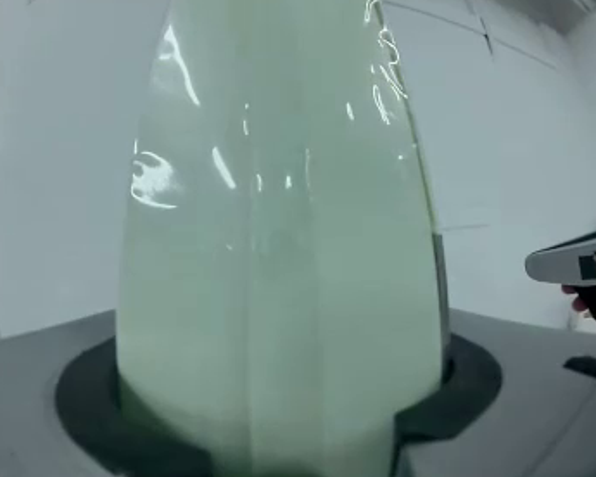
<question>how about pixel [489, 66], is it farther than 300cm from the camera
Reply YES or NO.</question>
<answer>NO</answer>
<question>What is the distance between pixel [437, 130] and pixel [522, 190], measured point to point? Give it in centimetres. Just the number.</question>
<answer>64.1</answer>
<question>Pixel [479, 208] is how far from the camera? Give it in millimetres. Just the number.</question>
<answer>1073</answer>
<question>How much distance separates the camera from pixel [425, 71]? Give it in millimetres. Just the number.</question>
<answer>985</answer>
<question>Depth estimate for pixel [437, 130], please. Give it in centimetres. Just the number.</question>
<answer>100.5</answer>
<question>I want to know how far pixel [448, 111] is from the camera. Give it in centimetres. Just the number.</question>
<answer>101.7</answer>
